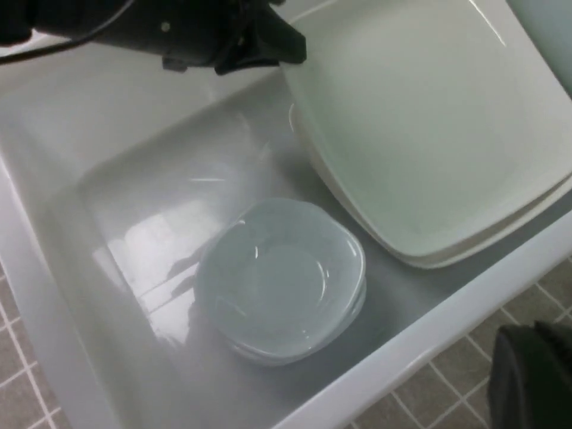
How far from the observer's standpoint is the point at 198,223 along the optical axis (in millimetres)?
519

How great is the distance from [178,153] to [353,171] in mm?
183

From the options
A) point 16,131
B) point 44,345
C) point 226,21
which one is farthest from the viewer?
point 16,131

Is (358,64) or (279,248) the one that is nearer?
(279,248)

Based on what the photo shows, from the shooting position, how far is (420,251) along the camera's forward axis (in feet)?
1.443

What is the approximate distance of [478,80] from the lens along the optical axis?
52.8 cm

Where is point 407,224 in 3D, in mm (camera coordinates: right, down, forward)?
(107, 9, 468)

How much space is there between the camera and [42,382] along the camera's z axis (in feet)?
1.541

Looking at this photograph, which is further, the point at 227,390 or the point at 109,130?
the point at 109,130

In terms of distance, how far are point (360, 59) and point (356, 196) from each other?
15.9 cm

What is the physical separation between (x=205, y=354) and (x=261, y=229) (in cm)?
11.4

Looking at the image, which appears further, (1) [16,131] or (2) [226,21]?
(1) [16,131]

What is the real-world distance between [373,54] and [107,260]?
0.328 meters

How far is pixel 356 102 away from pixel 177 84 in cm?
17.9

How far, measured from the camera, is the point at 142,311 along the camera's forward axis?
48.3 cm

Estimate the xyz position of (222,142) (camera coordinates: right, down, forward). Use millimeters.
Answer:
(-64, -74, 562)

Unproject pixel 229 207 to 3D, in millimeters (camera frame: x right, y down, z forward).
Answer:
(-53, -7, 523)

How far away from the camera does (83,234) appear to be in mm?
484

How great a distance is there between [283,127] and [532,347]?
48.3 cm

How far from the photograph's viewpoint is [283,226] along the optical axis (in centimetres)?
46.7

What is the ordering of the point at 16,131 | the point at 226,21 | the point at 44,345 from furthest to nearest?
1. the point at 16,131
2. the point at 226,21
3. the point at 44,345

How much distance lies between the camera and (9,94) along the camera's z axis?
1.513 feet

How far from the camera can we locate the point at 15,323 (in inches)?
19.70
